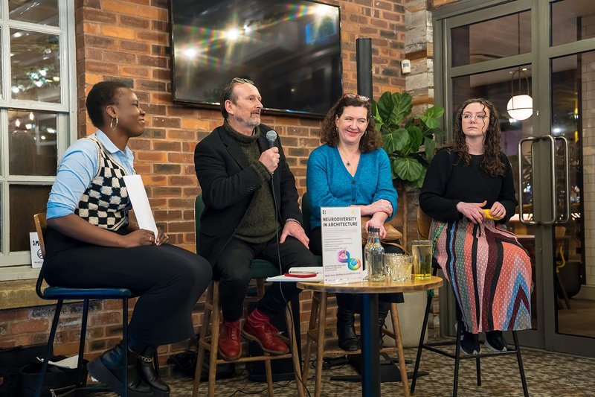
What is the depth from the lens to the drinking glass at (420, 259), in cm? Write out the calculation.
Edges: (421, 239), (422, 279)
Physical size parallel to the image plane ≈ 14.7 cm
Size in pixels = sqrt((422 - 421)^2 + (279 - 239)^2) = 40 px
Focal length ≈ 690 px
Distance from the camera = focal length * physical size / size in pixels = 690 * 14.7 / 40 = 253.6 cm
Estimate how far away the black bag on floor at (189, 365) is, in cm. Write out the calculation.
Edges: (168, 357), (235, 374)
Physical size parallel to the image plane ≈ 37.7 cm
Size in pixels = sqrt((235 - 168)^2 + (374 - 357)^2) = 69 px
Distance from the camera = focal length * physical size / size in pixels = 690 * 37.7 / 69 = 377.0 cm
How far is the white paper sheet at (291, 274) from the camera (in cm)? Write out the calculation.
Edges: (265, 279), (323, 279)
Physical size parallel to the image plane ≈ 20.7 cm
Size in pixels = 323 - 265 = 58 px
Distance from the camera = focal length * physical size / size in pixels = 690 * 20.7 / 58 = 246.3 cm
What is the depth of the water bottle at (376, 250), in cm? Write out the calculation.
Edges: (373, 226), (377, 281)
Physical size parallel to the image plane ≈ 19.3 cm
Size in pixels = sqrt((377 - 373)^2 + (281 - 226)^2) = 55 px
Distance from the camera = focal length * physical size / size in pixels = 690 * 19.3 / 55 = 242.1 cm
